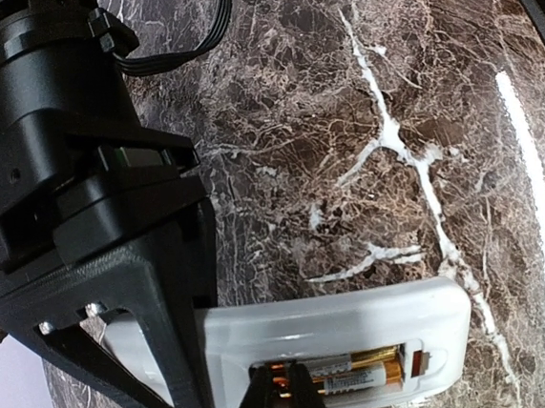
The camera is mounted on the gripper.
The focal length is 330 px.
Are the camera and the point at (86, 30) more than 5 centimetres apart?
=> Yep.
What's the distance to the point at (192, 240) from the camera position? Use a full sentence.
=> The image puts the point at (192, 240) at a depth of 10.6 centimetres.
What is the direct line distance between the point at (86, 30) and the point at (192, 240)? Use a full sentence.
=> The point at (86, 30) and the point at (192, 240) are 7.6 centimetres apart.
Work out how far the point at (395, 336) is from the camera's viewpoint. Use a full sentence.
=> From the lens, the point at (395, 336) is about 9.2 centimetres away.
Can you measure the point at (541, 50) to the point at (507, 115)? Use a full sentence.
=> The distance separating the point at (541, 50) and the point at (507, 115) is roughly 5.1 centimetres.
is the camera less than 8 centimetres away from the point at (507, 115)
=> Nope.
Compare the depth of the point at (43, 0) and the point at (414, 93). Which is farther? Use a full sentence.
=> Between the point at (43, 0) and the point at (414, 93), the one lying at greater depth is the point at (414, 93).
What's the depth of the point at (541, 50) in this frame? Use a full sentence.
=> In camera coordinates, the point at (541, 50) has a depth of 13.0 centimetres.
